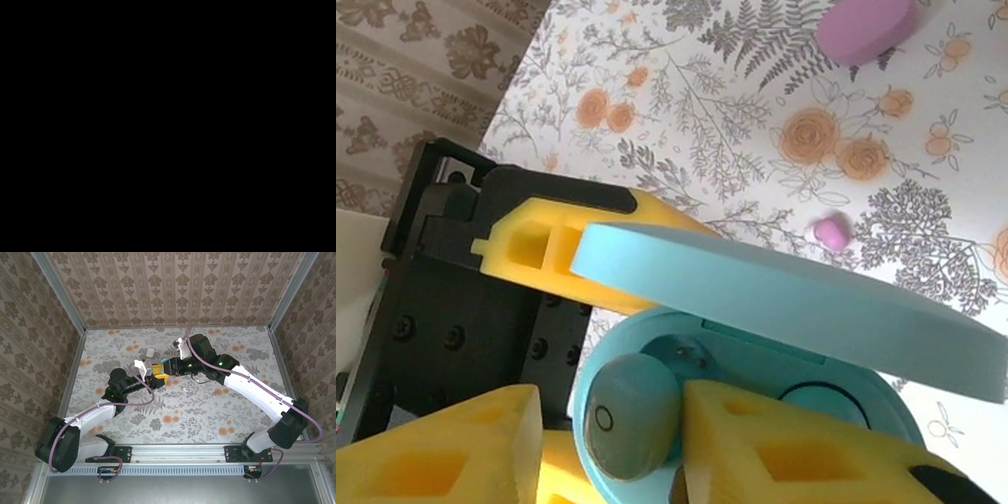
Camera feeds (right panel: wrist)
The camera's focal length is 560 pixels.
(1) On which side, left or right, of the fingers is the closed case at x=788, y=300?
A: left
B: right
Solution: B: right
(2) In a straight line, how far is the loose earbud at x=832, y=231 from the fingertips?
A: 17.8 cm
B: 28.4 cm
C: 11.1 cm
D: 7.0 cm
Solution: B: 28.4 cm
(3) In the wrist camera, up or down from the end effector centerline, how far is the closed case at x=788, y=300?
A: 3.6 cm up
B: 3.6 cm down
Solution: A: 3.6 cm up
